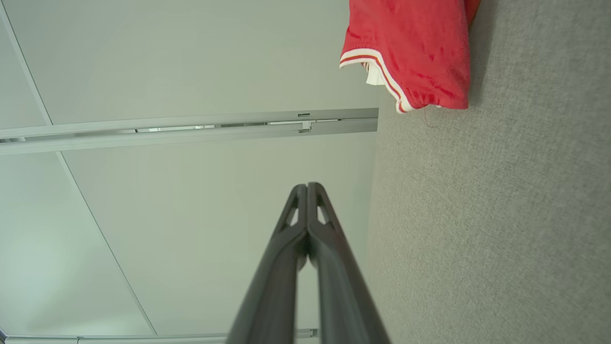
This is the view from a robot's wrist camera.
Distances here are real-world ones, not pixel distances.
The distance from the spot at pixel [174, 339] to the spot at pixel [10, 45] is 122.0 centimetres.
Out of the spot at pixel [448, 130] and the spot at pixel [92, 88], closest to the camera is the spot at pixel [448, 130].
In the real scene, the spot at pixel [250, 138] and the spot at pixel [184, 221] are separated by 38.2 centimetres, point to point.
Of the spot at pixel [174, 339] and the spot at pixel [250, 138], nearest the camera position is the spot at pixel [250, 138].
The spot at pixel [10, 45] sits 60.7 centimetres from the camera.
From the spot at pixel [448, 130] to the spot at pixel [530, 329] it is 13.5 centimetres.
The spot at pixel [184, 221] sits 87.4 centimetres from the camera.
